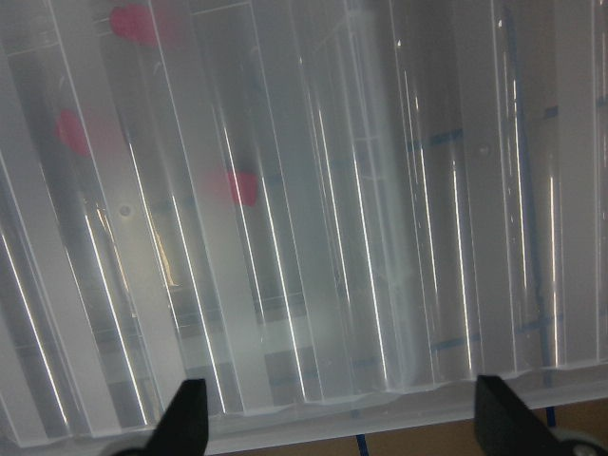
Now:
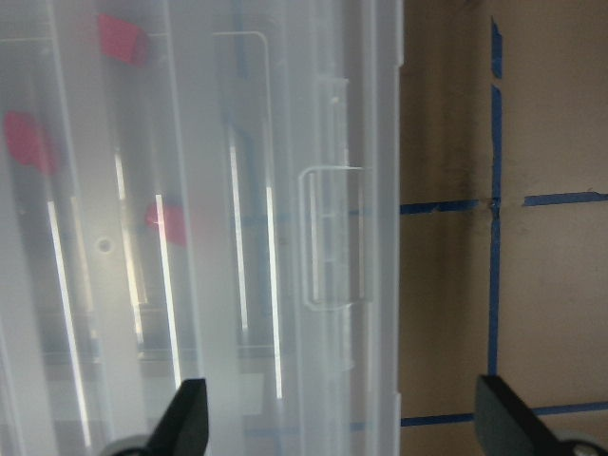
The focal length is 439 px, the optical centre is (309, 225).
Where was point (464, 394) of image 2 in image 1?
hidden
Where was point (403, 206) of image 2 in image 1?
[431, 137]
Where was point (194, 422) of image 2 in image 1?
on the gripper
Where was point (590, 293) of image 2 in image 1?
out of view
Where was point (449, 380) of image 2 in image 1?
hidden
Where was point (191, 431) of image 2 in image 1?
on the gripper
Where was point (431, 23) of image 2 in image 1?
out of view
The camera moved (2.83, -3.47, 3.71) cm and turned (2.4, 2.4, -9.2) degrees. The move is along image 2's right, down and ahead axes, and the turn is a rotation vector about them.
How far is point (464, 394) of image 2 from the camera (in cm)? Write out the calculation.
Same point in image 1: hidden, so can't triangulate
Estimated depth ≈ 47.9 cm
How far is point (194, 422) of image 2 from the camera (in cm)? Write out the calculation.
Same point in image 1: it moves with the camera, so can't triangulate
Estimated depth ≈ 12.8 cm
